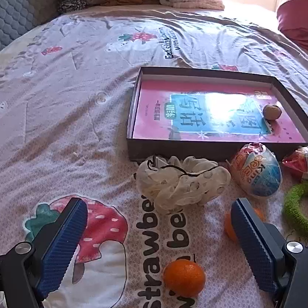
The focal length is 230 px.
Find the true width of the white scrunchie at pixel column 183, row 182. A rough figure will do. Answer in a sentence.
The breadth of the white scrunchie at pixel column 183, row 182 is about 92 mm.

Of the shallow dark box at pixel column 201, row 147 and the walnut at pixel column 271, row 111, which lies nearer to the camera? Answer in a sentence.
From the camera's viewpoint, the closer of the shallow dark box at pixel column 201, row 147 and the walnut at pixel column 271, row 111 is the shallow dark box.

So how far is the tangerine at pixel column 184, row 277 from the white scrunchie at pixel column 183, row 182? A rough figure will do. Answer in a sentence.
The straight-line distance between the tangerine at pixel column 184, row 277 and the white scrunchie at pixel column 183, row 182 is 85 mm.

